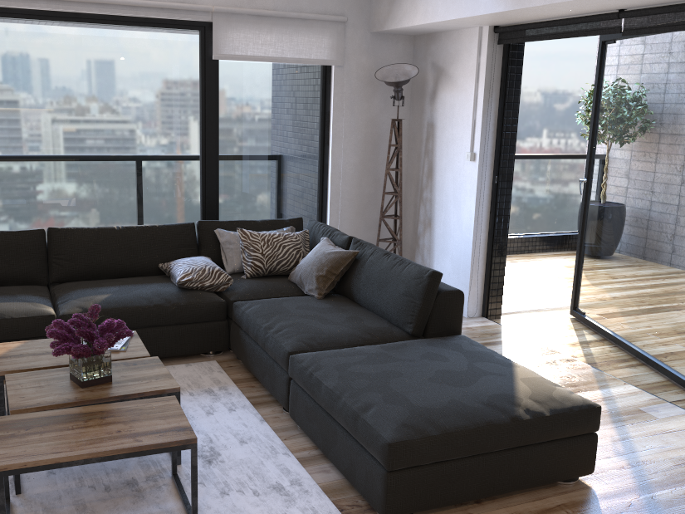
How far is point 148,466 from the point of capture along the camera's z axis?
3.05 metres

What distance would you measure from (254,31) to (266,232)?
1.54 metres

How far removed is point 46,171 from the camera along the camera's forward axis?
501 centimetres

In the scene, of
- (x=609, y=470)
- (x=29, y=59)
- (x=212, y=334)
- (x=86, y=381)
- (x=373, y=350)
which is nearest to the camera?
(x=86, y=381)

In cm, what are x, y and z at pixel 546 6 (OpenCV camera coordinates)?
(109, -134, 399)

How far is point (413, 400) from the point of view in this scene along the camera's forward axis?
2.91 meters

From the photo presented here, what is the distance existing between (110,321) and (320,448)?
1048 mm

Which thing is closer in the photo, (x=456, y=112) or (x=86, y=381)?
(x=86, y=381)

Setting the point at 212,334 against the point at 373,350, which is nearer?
the point at 373,350

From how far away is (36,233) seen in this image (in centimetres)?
455

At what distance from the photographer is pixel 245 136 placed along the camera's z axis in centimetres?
556

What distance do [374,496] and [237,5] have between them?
3.78 m

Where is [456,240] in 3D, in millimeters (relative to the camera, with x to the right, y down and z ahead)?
(844, -123, 5504)

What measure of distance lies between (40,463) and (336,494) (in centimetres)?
114

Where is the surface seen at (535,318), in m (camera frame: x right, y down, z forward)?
(1.46, 0.47, 5.62)

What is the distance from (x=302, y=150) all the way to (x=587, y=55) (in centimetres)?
3879

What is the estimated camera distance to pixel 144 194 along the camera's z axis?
5325 millimetres

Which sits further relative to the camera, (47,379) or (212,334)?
(212,334)

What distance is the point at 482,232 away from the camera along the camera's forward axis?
5.34m

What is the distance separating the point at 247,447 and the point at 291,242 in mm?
1889

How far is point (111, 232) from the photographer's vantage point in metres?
4.74

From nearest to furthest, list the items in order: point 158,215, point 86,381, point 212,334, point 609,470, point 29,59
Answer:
point 86,381, point 609,470, point 212,334, point 29,59, point 158,215

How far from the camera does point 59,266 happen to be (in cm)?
458
